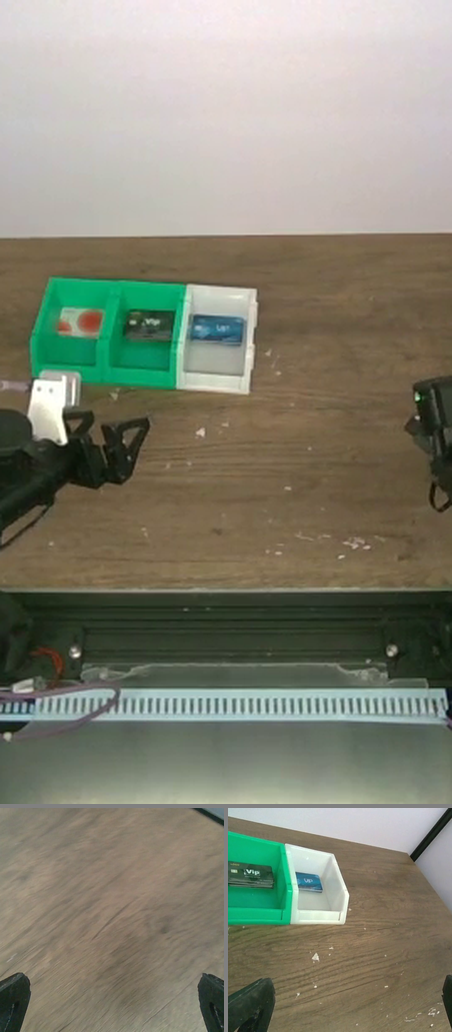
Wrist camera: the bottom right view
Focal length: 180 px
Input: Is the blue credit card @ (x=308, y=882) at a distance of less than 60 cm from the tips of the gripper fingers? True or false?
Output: True.
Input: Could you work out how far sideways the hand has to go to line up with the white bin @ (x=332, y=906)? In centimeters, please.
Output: Something like 6.2 cm to the left.
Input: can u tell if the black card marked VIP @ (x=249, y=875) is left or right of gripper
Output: The black card marked VIP @ (x=249, y=875)? left.
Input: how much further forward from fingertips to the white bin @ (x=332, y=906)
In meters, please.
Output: It's 0.351 m.
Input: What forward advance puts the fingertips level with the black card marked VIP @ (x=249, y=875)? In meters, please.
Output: Estimated 0.322 m.
